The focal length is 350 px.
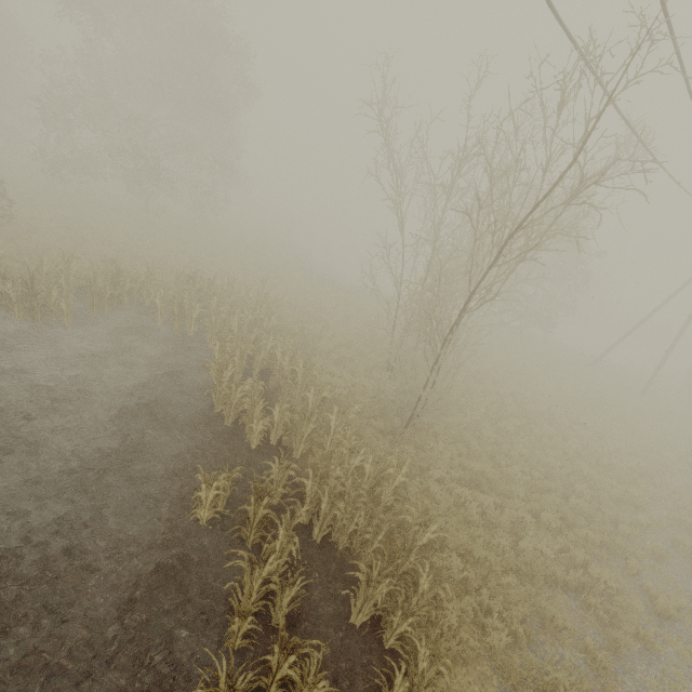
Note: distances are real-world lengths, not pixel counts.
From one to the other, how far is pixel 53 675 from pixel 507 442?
13386mm

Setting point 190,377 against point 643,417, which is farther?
point 643,417

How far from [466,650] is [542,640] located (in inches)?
74.1

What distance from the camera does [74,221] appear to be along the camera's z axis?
74.1ft

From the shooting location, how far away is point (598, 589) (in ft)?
27.5

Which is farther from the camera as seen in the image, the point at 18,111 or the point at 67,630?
the point at 18,111

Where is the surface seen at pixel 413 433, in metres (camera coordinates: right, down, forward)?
(2.46, 3.17, 12.61)

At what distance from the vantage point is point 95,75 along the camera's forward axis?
907 inches

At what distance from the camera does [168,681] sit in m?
5.14

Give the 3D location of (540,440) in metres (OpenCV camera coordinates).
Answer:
(8.30, 4.04, 14.79)

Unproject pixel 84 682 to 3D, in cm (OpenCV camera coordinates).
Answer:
(-370, 477, 490)

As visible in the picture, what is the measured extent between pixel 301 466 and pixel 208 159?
2568cm

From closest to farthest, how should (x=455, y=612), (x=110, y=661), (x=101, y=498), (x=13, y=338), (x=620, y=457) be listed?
(x=110, y=661)
(x=455, y=612)
(x=101, y=498)
(x=13, y=338)
(x=620, y=457)

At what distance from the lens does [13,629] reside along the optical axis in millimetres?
5176

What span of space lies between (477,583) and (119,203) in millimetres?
34932

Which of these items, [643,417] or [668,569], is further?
[643,417]

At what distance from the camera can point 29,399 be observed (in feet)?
29.8

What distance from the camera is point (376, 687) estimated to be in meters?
5.77

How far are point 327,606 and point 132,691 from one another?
3.19m

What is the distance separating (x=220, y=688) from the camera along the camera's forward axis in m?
4.49

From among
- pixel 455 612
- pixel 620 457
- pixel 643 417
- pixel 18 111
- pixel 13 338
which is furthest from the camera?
pixel 18 111

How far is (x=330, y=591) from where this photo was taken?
6.90 metres
